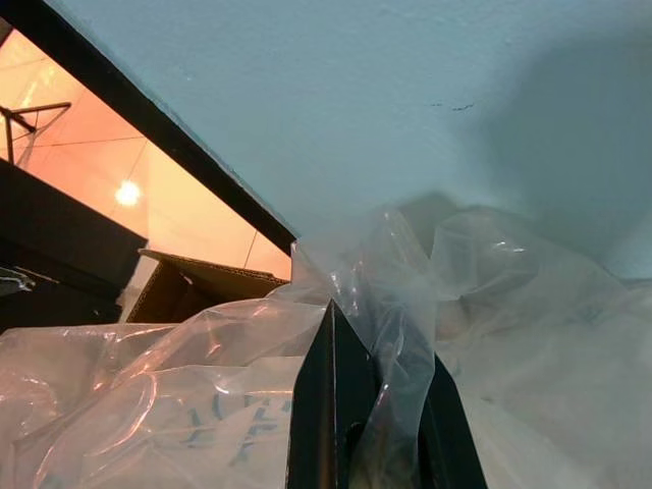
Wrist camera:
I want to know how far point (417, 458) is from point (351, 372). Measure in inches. ~0.7 inches.
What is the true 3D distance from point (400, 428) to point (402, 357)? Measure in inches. ~0.5 inches.
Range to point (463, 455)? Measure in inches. ~2.6 inches.
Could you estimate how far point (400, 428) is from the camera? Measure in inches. ~2.8 inches.
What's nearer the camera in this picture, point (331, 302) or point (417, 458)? Point (417, 458).
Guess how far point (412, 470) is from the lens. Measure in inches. ~2.6 inches.
